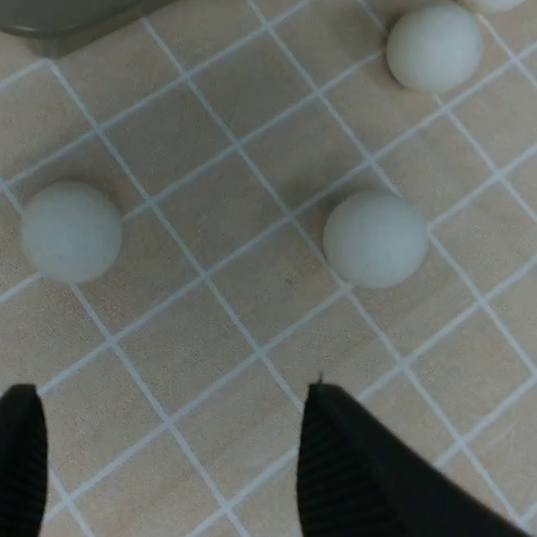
Q1. In the real world, how wide is the ball seen at <374, 233> in inches? Return JSON.
A1. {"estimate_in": 1.6}

Q2. Range to the ball seen at <374, 233> in inches? Return JSON.
A2. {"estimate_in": 11.3}

